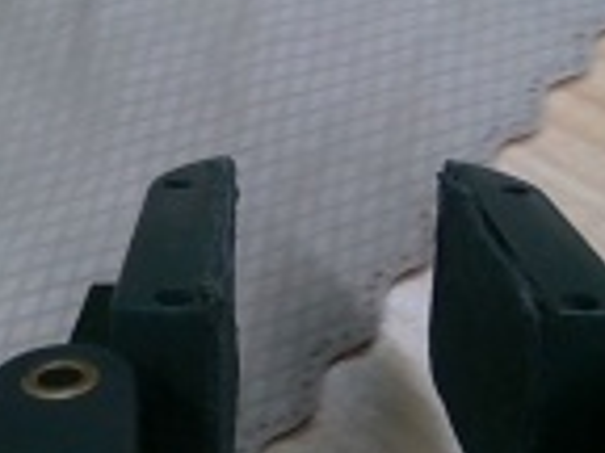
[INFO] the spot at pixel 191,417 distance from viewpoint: 7.3 centimetres
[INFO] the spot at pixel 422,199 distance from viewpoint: 13.1 centimetres
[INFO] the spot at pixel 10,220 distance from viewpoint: 12.6 centimetres
